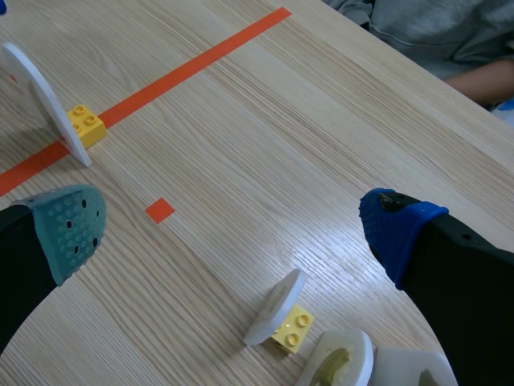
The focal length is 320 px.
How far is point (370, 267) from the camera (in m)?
0.296
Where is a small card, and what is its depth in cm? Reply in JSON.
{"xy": [275, 316], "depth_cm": 18.6}
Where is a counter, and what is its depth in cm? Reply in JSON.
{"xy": [265, 145], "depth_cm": 34.0}
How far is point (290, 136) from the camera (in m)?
0.350
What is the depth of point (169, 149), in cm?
32.0
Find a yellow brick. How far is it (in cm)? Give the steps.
Location: (291, 329)
Edges: (281, 348), (307, 311)
Apparent size = sqrt((307 - 281)^2 + (348 - 311)^2) = 45 px
Real size ≈ 3.4 cm
Depth = focal length * real size / apparent size = 320 * 3.4 / 45 = 24.2 cm
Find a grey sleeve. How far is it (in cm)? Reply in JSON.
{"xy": [426, 31], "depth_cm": 58.8}
